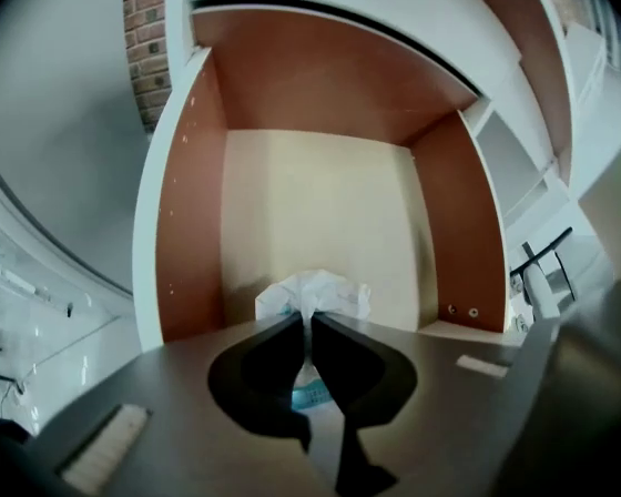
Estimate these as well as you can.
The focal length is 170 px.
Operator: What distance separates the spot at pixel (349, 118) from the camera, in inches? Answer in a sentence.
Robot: The range from the camera to the spot at pixel (349, 118) is 6.4 in.
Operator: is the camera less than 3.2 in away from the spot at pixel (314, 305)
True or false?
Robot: false
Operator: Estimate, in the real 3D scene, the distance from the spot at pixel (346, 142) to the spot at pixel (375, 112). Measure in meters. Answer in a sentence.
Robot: The spot at pixel (346, 142) and the spot at pixel (375, 112) sit about 0.052 m from each other.
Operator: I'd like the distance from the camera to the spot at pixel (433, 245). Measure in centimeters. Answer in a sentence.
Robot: The camera is separated from the spot at pixel (433, 245) by 20.5 cm.
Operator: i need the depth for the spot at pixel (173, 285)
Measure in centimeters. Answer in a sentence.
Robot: The range from the camera to the spot at pixel (173, 285) is 7.4 cm.
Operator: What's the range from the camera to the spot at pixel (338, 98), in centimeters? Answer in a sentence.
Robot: The spot at pixel (338, 98) lies at roughly 13.5 cm from the camera.
